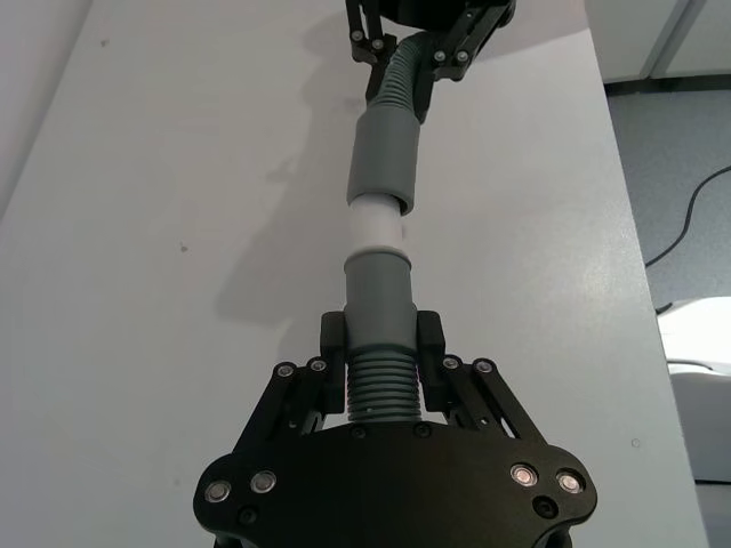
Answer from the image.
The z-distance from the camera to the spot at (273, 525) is 10.1 centimeters.
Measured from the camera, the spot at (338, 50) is 45.8 centimeters away.
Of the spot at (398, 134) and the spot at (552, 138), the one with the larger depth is the spot at (552, 138).
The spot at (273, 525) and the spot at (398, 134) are 15.8 centimeters apart.
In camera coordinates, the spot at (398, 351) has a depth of 16.3 centimeters.
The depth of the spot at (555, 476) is 11.0 centimeters.
